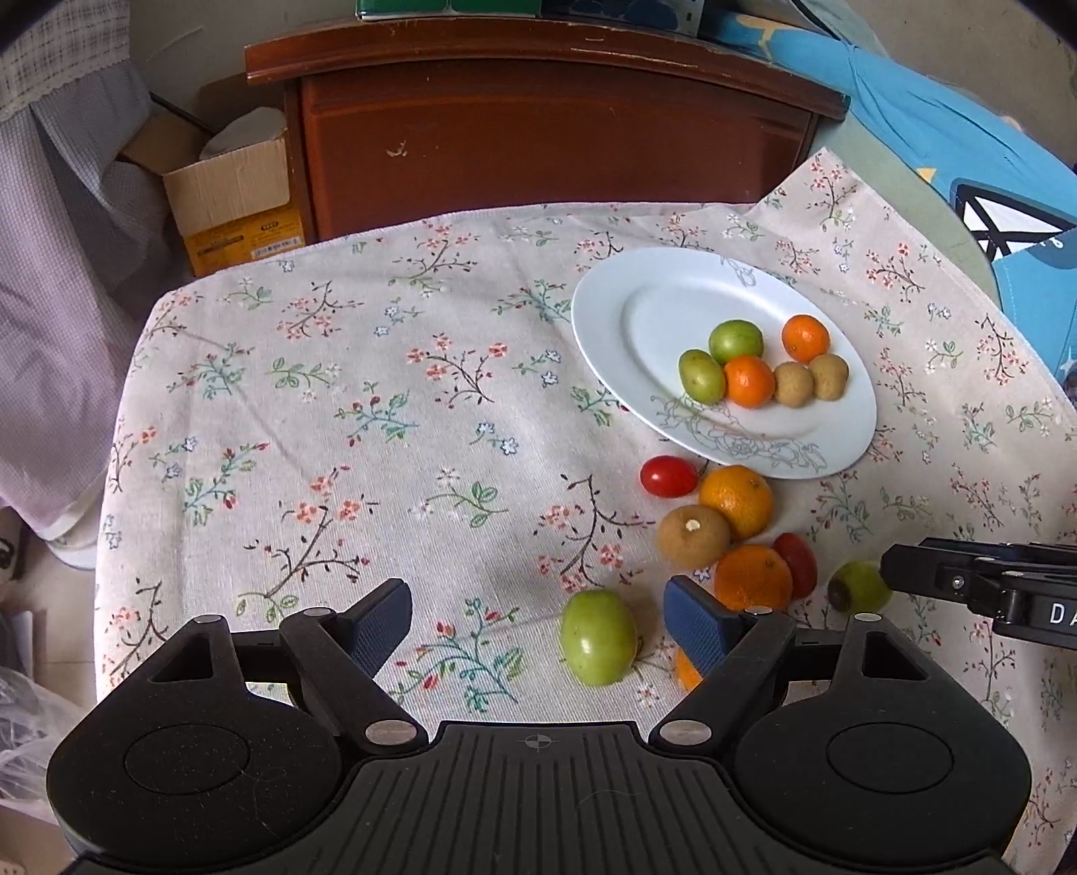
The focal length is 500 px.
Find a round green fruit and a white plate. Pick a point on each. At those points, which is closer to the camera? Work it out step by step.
Round green fruit: pixel (600, 639), depth ≈ 16.4 cm
White plate: pixel (645, 305), depth ≈ 30.6 cm
Comparison: 16.4 < 30.6
Closer: round green fruit
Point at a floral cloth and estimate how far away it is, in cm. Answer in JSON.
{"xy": [338, 417], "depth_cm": 23.7}
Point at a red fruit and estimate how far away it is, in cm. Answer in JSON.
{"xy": [791, 545], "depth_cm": 20.2}
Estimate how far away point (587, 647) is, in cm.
16.4
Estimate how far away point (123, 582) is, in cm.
16.5
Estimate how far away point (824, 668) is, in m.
0.083
